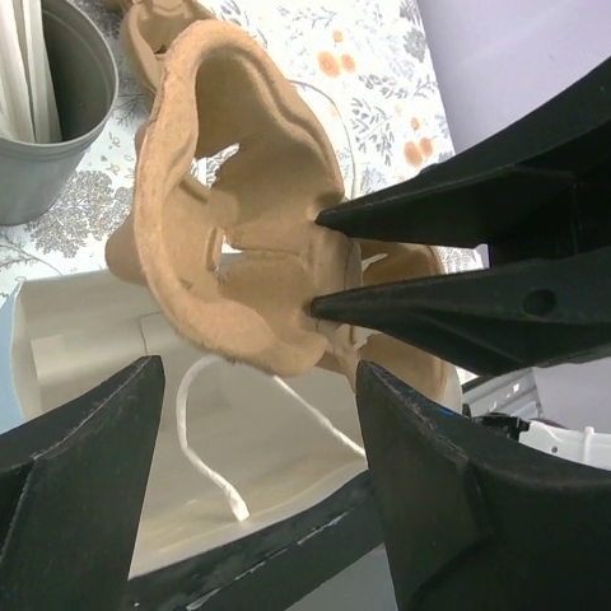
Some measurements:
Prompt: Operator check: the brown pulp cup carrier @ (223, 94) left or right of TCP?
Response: Left.

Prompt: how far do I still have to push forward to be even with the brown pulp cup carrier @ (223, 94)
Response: About 3.2 inches along the axis.

